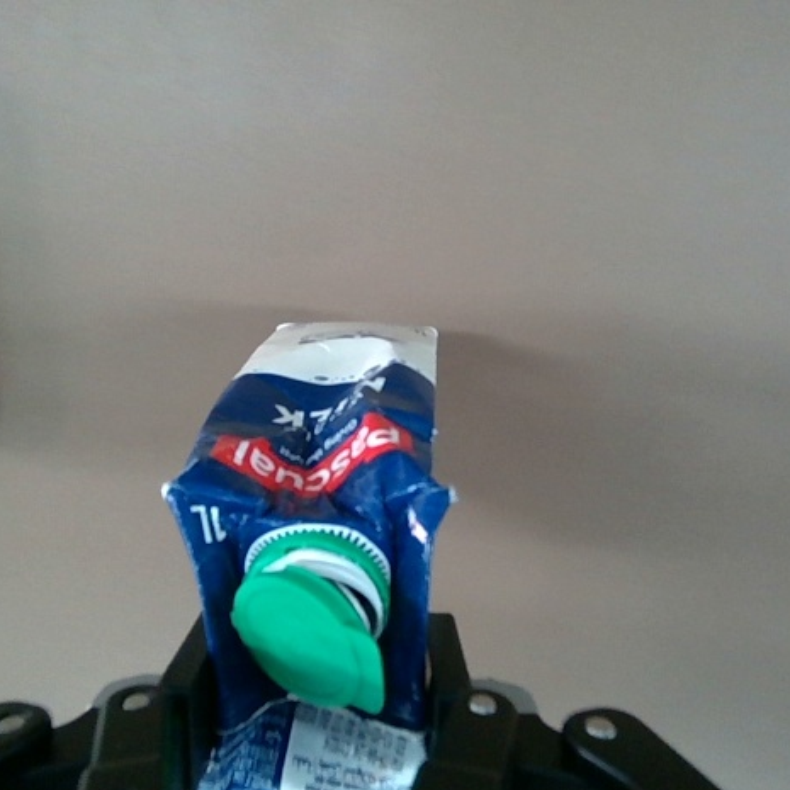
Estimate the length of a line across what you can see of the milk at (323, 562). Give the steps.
True span ≈ 4.8 cm
Edge pixels: (194, 569), (430, 558)
Span in pixels = √((430 − 194)² + (569 − 558)²) = 236 px
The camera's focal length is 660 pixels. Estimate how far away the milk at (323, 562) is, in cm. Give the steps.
Depth = focal length × true span ÷ span in pixels = 660 × 4.8 ÷ 236 = 13.4 cm
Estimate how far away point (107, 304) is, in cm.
38.3
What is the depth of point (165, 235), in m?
0.367
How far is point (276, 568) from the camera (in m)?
0.124
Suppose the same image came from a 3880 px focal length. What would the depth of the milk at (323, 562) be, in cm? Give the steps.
Depth = focal length × true span ÷ span in pixels = 3880 × 4.8 ÷ 236 = 78.9 cm
